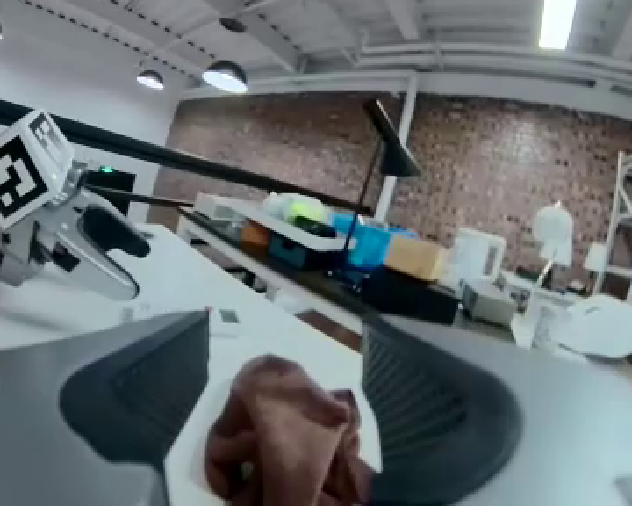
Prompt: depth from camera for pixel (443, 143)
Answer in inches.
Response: 95.8 in

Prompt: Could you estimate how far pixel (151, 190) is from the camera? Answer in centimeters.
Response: 569.2 cm

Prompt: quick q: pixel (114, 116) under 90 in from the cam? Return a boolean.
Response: False

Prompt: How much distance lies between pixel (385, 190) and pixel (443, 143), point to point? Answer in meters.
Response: 0.767 m

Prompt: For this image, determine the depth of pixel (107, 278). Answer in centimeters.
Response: 19.8 cm

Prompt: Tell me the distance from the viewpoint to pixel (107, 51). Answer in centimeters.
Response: 330.6 cm

